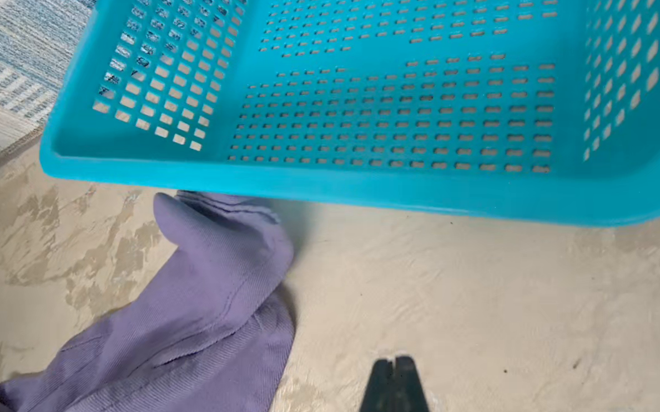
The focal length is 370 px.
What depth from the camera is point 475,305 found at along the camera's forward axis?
0.672 ft

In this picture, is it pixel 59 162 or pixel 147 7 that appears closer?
pixel 59 162

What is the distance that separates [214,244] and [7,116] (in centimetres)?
44.9

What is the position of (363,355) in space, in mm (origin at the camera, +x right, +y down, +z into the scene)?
(23, 83, 234)

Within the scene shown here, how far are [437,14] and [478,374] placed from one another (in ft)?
0.710

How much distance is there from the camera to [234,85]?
0.330 m

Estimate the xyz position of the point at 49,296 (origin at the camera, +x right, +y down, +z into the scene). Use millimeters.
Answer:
(-264, 78, 422)

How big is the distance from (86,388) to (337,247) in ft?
0.717

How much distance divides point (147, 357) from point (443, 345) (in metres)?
0.218

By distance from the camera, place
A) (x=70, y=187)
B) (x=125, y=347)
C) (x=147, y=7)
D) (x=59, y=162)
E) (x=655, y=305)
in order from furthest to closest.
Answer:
(x=70, y=187) > (x=125, y=347) > (x=147, y=7) > (x=59, y=162) > (x=655, y=305)

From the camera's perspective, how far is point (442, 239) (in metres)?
0.223

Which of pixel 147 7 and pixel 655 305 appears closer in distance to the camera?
pixel 655 305

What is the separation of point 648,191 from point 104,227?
436 millimetres

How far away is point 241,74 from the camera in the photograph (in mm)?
331

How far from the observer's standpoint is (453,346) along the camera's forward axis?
0.679 ft

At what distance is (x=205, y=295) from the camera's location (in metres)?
0.300

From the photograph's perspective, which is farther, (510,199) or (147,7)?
(147,7)

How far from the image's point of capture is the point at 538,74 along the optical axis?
199 mm

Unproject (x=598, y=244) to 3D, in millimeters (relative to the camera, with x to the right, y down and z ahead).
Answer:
(140, 19, 177)

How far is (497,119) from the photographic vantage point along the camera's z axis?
0.205m

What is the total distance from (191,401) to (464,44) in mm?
299

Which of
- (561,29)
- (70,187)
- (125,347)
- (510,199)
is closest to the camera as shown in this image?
(510,199)

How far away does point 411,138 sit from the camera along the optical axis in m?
0.231
